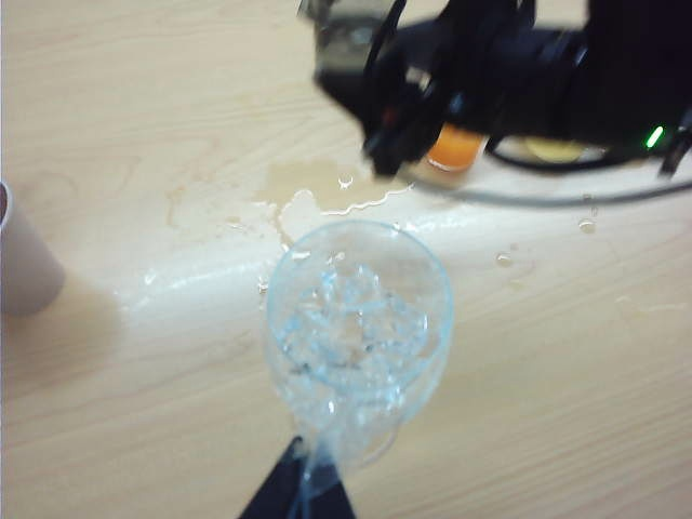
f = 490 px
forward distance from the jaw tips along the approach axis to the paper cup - 0.23 meters
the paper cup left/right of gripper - left
